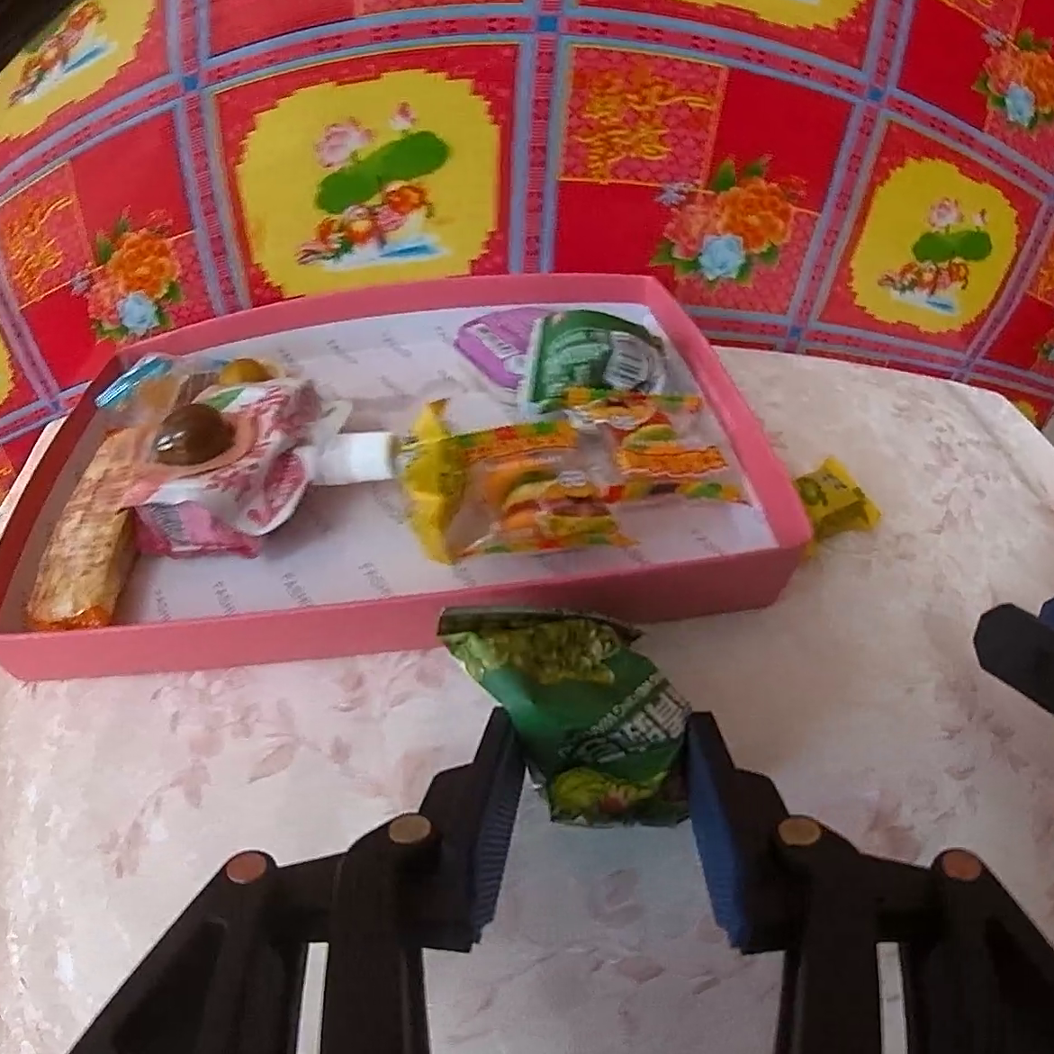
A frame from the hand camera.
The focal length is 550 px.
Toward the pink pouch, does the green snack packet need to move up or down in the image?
Up.
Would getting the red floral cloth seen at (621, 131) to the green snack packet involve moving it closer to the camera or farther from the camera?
Closer.
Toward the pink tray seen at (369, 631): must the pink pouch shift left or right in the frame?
Right.
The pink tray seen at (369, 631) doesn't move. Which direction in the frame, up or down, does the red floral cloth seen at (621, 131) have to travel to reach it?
Down.
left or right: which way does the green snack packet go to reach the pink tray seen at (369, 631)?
Left.
